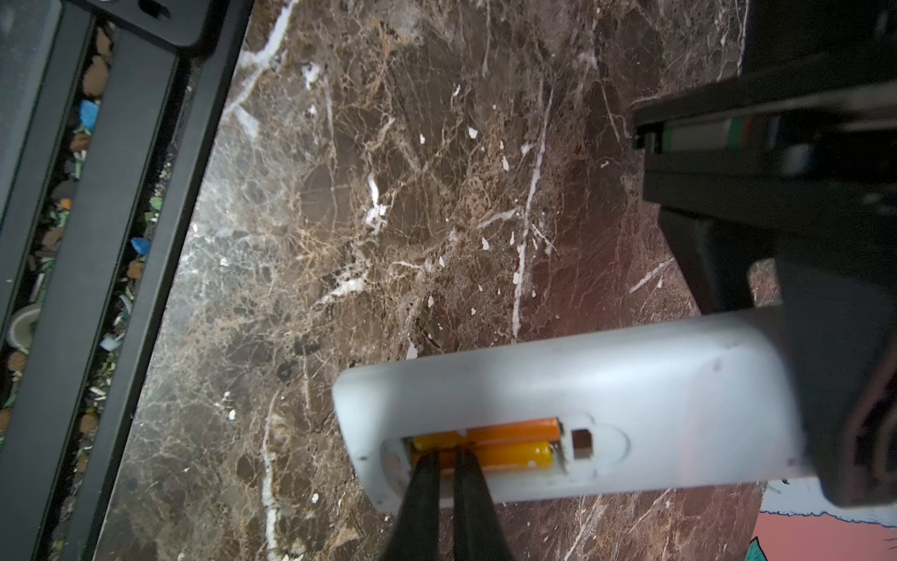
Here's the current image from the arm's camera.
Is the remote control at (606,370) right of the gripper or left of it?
right

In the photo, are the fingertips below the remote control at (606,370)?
yes

